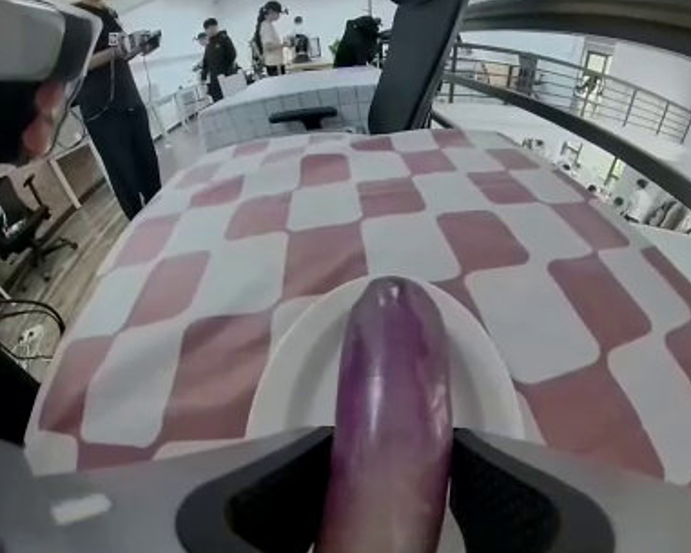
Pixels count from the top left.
> Taking the white plate at pixel column 292, row 359 as the reference, how far behind it is the spot at pixel column 265, row 58 in depth? Tell me briefly.
3.278 m more distance.
> Distance, the red-and-white checked cloth at pixel column 541, row 263 to the eggplant at pixel column 392, row 441? Tell me briefly.
Looks like 0.197 m.
> depth of the spot at pixel column 470, row 292
Tell me briefly.
Looks like 0.180 m.
> Between the eggplant at pixel column 392, row 441 and the red-and-white checked cloth at pixel column 541, row 263, which is nearer the lens? Answer in a sentence.
I'd say the eggplant.
> Could you estimate how far the spot at pixel column 537, row 356 is from the camera? Tell me briefly.
Somewhere near 0.135 m.
> Looking at this photo, what's the depth of the spot at pixel column 470, row 323? Tell me briefly.
0.151 m from the camera.
